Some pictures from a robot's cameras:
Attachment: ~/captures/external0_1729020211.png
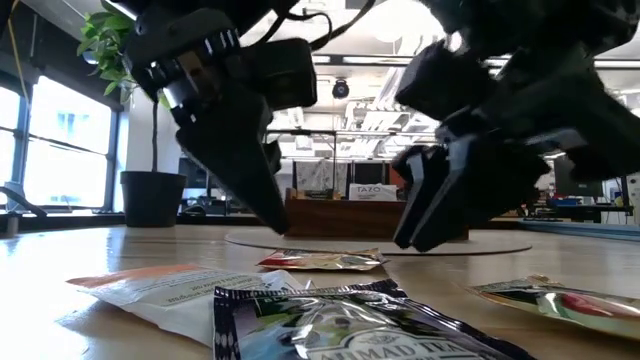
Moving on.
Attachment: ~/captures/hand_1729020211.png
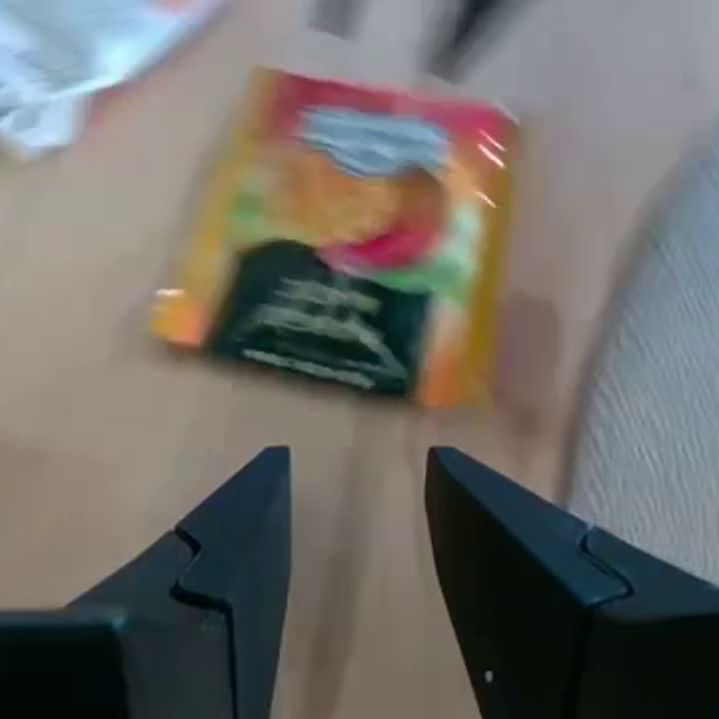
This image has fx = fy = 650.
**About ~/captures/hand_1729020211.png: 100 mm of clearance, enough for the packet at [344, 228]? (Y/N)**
Y

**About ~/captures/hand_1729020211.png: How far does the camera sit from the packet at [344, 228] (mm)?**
137 mm

